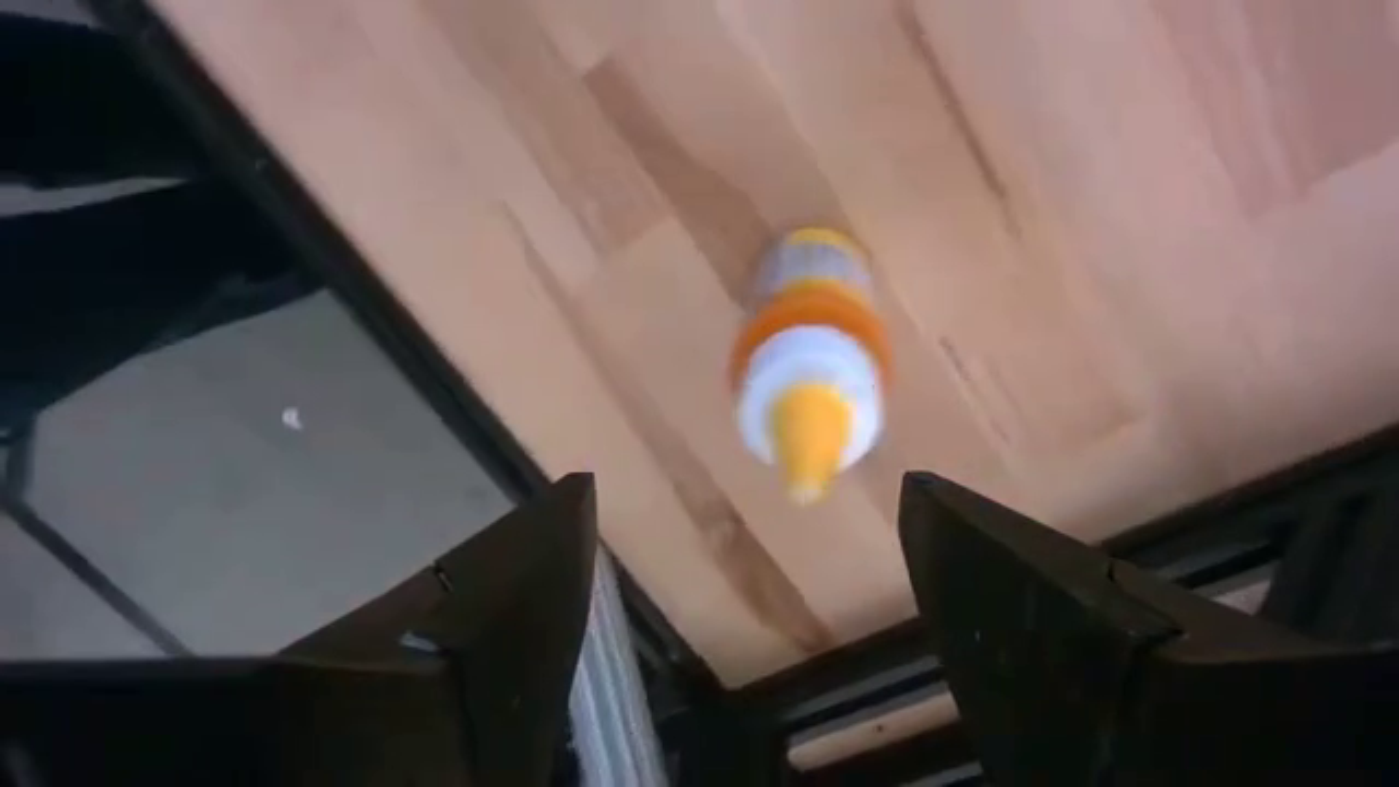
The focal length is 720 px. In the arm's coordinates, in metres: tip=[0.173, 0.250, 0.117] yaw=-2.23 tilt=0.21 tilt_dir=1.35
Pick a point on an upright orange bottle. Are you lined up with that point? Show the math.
Upright orange bottle: pixel (805, 372)
Spot straight below the gripper: (776, 448)
Offset right in the picture ≈ 0.003 m
Offset up in the picture ≈ 0.009 m
Picture right, in the arm's axes = (cos(yaw), sin(yaw)) = (cos(-2.23), sin(-2.23)) = (-0.612, -0.790)
Picture up, in the arm's axes = (-sin(yaw), cos(yaw)) = (0.790, -0.612)
Move = offset right × picture right + offset up × picture up = 0.003 × (-0.612, -0.790) + 0.009 × (0.790, -0.612) = (0.005, -0.008) m
Goal = tip + move = (0.173, 0.250) + (0.005, -0.008) = (0.178, 0.242) m
Length of the move = √(0.005² + (-0.008)²) = 0.009 m
Lined up (within 0.02 m)? 0.009 < 0.02, so yes
